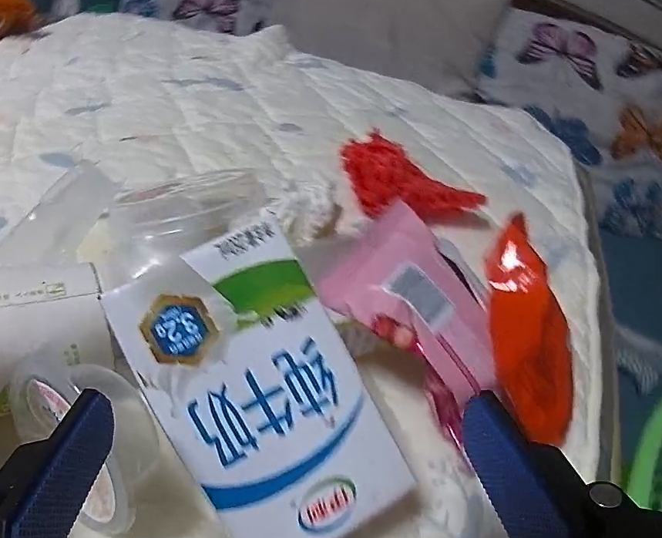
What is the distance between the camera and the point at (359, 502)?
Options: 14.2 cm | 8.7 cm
14.2 cm
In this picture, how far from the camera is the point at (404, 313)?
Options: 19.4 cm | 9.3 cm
19.4 cm
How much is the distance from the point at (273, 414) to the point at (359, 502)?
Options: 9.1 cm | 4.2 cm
4.2 cm
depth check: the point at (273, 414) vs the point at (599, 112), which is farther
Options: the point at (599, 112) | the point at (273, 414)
the point at (599, 112)
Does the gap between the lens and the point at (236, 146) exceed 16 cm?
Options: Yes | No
Yes
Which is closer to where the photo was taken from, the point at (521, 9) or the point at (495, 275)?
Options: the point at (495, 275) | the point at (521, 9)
the point at (495, 275)
